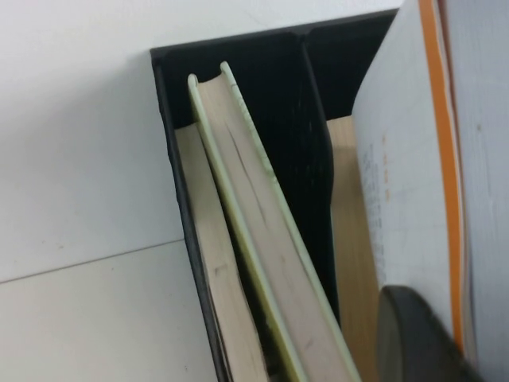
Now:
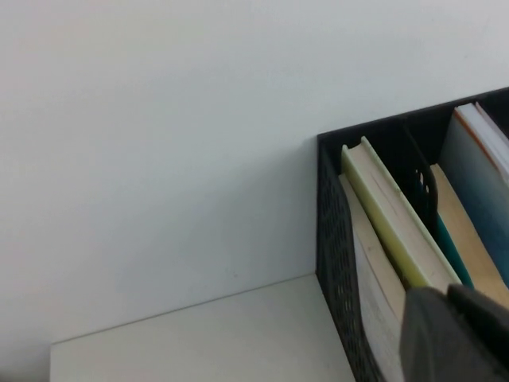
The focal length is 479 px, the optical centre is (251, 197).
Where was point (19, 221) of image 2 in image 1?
out of view
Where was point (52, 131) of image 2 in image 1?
out of view
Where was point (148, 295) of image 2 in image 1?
out of view
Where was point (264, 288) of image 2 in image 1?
[112, 259]
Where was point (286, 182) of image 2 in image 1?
[107, 128]
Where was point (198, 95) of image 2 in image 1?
out of view
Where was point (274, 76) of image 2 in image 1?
out of view
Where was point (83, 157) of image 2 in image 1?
out of view
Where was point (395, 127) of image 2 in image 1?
[286, 49]
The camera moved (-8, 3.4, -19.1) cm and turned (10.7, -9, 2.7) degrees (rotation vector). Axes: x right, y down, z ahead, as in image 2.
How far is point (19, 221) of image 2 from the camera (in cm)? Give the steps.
In image 1: out of view, so can't triangulate
Depth ~ 45.6 cm
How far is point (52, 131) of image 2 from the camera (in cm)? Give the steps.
In image 1: out of view, so can't triangulate
Depth ~ 38.9 cm
